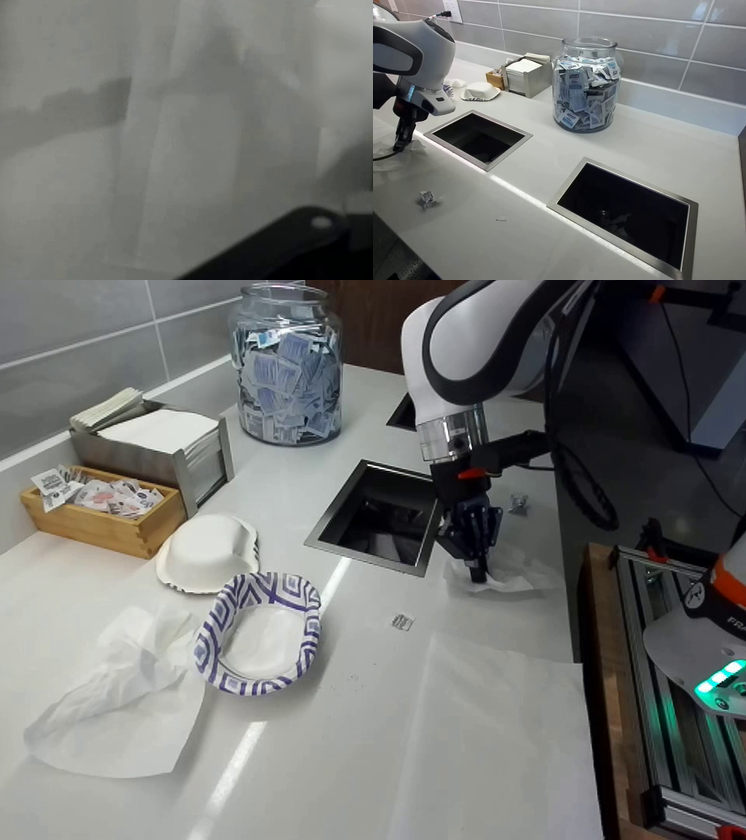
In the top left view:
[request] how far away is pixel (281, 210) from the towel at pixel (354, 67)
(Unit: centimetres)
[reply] My estimate is 4.9 centimetres.
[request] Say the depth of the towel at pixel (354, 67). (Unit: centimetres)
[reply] It's roughly 16.3 centimetres from the lens.
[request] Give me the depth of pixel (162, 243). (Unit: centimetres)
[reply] Depth: 17.5 centimetres.
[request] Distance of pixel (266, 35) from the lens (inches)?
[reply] Maybe 6.9 inches.
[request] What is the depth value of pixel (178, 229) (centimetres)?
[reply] The camera is 17.6 centimetres from pixel (178, 229).
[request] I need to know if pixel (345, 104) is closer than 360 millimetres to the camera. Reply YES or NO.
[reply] YES
